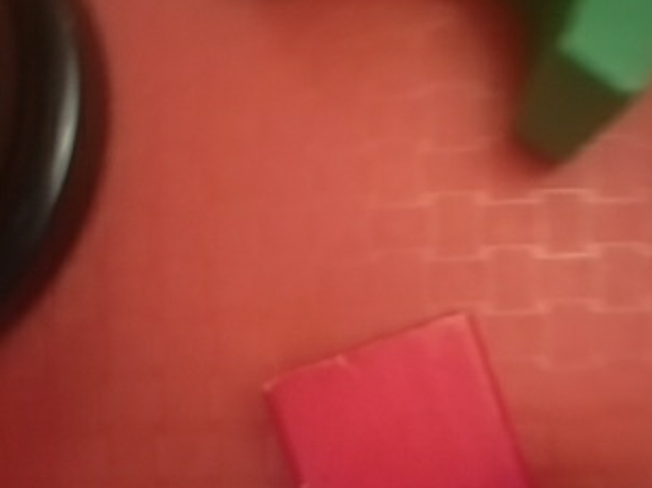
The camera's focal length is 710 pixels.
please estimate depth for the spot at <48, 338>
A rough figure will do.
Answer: approximately 11 cm
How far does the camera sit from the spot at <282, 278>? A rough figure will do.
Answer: approximately 11 cm
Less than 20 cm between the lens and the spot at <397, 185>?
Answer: yes
